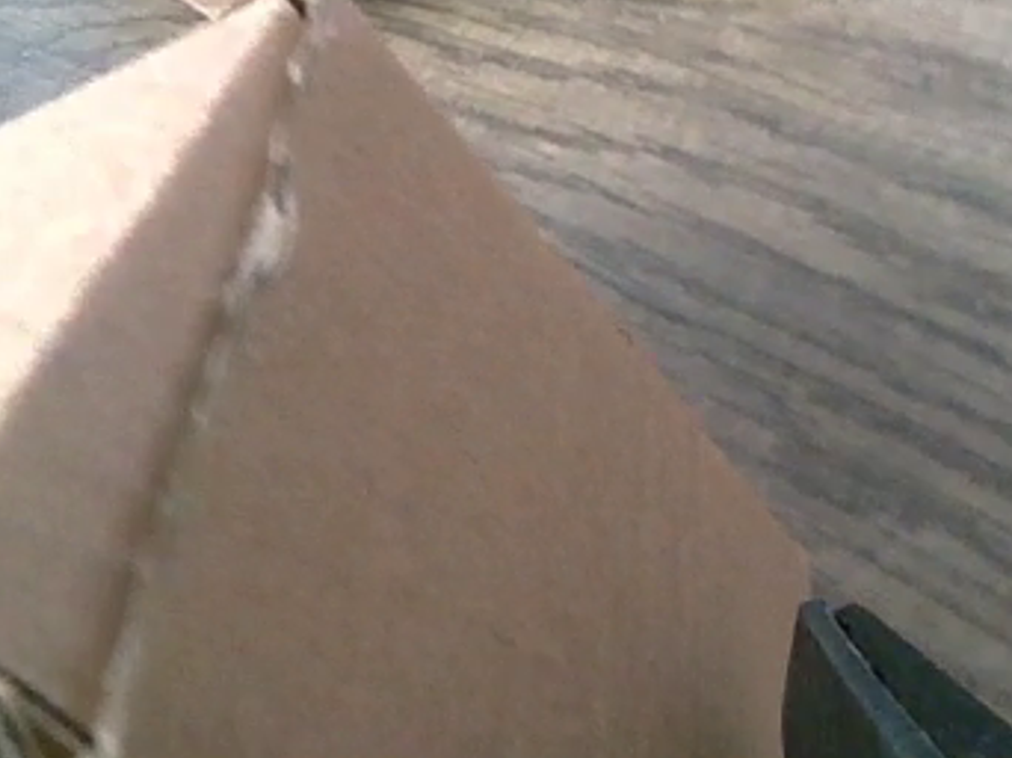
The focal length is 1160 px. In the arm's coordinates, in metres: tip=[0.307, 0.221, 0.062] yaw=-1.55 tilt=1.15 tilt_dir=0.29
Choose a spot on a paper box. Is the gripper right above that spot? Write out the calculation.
Paper box: at (190, 421)
Spot straight below the gripper: (528, 674)
Offset right in the image ≈ 0.009 m, ignoring height (the point only appears left of the landing spot because of the viewpoint)
Offset up in the image ≈ -0.002 m
Image right, in the arm's axes = (cos(yaw), sin(yaw)) = (cos(-1.55), sin(-1.55)) = (0.021, -1.000)
Image up, in the arm's axes = (-sin(yaw), cos(yaw)) = (1.000, 0.021)
Move = offset right × image right + offset up × image up = 0.009 × (0.021, -1.000) + (-0.002) × (1.000, 0.021) = (-0.002, -0.009) m
Target = tip + move = (0.307, 0.221) + (-0.002, -0.009) = (0.305, 0.212) m
Distance to move = √((-0.002)² + (-0.009)²) = 0.009 m
Lined up (within 0.02 m)? 0.009 < 0.02, so yes
